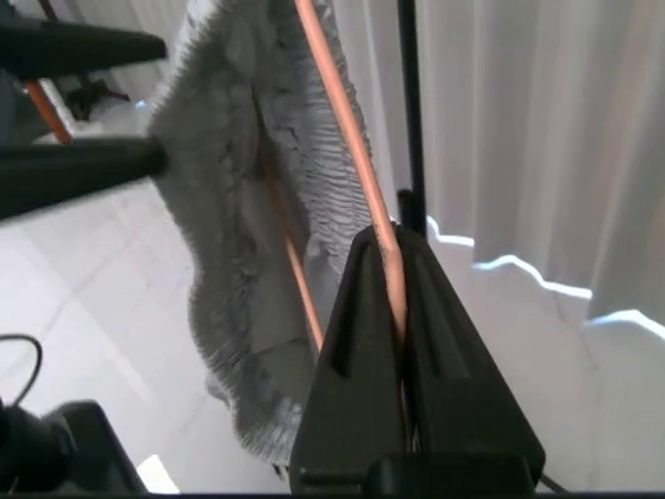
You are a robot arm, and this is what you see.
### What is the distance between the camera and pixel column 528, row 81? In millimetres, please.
1136 millimetres.

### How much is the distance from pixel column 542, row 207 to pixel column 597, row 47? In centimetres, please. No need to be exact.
49 centimetres.

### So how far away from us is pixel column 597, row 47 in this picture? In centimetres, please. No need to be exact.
96 centimetres.

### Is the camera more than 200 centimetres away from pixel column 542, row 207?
No.

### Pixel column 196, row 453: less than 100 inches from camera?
Yes.

